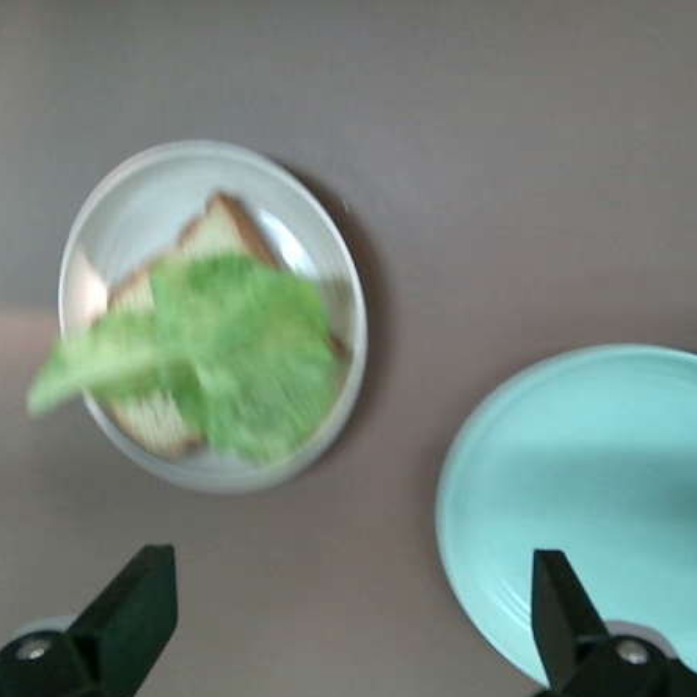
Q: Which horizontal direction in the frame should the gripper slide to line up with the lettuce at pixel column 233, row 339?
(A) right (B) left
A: B
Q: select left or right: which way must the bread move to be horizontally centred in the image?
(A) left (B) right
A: B
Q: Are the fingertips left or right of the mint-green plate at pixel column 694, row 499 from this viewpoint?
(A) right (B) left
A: B
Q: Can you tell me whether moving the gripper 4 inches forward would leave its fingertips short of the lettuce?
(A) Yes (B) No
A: A
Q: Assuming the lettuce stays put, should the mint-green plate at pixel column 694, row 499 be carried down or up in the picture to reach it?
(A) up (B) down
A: A
